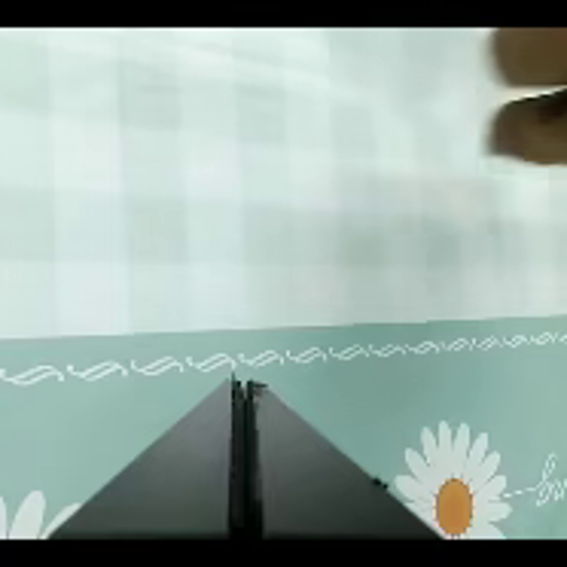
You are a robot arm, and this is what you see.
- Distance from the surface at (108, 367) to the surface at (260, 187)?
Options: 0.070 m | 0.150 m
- 0.150 m
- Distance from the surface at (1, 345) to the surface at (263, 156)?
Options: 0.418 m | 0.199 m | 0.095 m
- 0.199 m
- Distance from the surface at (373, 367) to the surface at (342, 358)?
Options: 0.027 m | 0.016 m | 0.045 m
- 0.027 m
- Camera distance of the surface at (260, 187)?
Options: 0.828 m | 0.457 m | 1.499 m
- 0.457 m
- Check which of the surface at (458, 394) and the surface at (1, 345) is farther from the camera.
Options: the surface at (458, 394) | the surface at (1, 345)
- the surface at (458, 394)
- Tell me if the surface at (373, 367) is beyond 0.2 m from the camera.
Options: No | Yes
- Yes
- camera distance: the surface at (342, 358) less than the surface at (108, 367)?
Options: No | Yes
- No
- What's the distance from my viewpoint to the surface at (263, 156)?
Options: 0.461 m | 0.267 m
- 0.461 m
